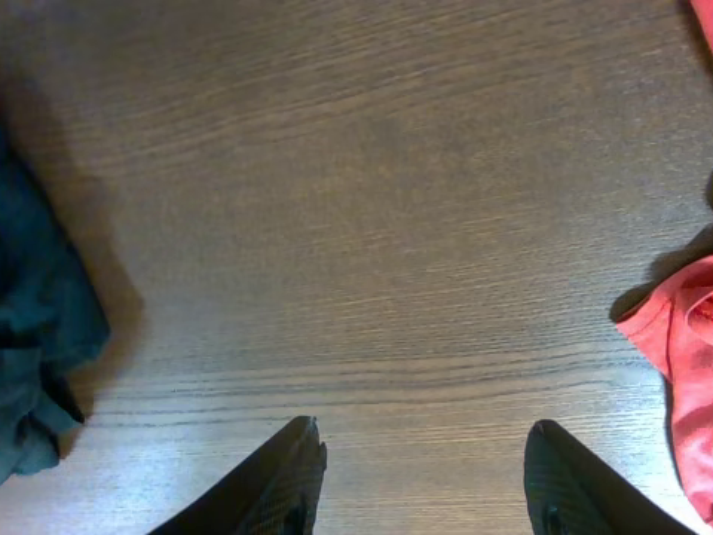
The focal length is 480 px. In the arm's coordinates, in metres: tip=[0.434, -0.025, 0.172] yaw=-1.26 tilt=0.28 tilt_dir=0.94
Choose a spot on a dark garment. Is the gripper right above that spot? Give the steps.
Dark garment: pixel (28, 320)
Going straight down, the gripper lands at: (478, 265)
Gap right in the image ≈ -0.275 m
Gap up in the image ≈ -0.039 m
Image right, in the arm's axes = (cos(yaw), sin(yaw)) = (cos(-1.26), sin(-1.26)) = (0.306, -0.952)
Image up, in the arm's axes = (-sin(yaw), cos(yaw)) = (0.952, 0.306)
Move = gap right · image right + gap up · image up = -0.275 · (0.306, -0.952) + (-0.039) · (0.952, 0.306) = (-0.121, 0.250) m
New position = tip + move = (0.434, -0.025) + (-0.121, 0.250) = (0.313, 0.225) m
Distance to move = √((-0.121)² + 0.250²) = 0.278 m
Lined up (within 0.02 m)? 0.278 ≥ 0.02, so no
